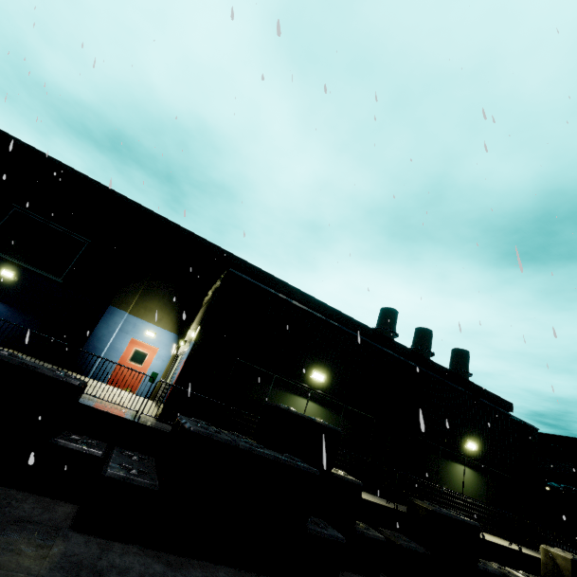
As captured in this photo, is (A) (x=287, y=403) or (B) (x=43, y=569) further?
(A) (x=287, y=403)

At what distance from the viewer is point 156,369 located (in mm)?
15967

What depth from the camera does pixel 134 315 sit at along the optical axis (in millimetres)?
16143

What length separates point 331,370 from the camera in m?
11.3

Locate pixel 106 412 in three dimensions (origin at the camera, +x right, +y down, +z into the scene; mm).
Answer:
(-4056, 2778, 6691)

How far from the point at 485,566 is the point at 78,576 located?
36.0 ft

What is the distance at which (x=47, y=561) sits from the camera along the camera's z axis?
3.70 m

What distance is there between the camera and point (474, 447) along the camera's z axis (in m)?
13.1

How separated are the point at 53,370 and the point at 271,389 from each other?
20.4ft

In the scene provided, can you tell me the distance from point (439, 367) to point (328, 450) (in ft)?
63.8

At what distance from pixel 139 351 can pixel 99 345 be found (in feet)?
6.30

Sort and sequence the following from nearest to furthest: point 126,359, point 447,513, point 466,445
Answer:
point 447,513 < point 466,445 < point 126,359

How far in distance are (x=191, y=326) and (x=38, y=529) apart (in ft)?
40.2

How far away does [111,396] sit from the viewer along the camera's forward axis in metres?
10.1

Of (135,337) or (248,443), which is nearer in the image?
(248,443)

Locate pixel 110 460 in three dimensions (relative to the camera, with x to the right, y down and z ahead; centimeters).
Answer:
(-324, 314, 545)

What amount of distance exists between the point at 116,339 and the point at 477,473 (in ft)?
59.2

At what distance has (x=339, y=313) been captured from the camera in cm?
2103

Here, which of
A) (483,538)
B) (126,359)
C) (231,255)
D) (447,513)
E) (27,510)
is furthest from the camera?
(231,255)

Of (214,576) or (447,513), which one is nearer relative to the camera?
(214,576)

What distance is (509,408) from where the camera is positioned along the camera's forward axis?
26.0 m

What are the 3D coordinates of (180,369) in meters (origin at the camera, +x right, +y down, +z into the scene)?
(-3.24, 2.46, 9.01)

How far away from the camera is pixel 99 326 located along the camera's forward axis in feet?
49.7
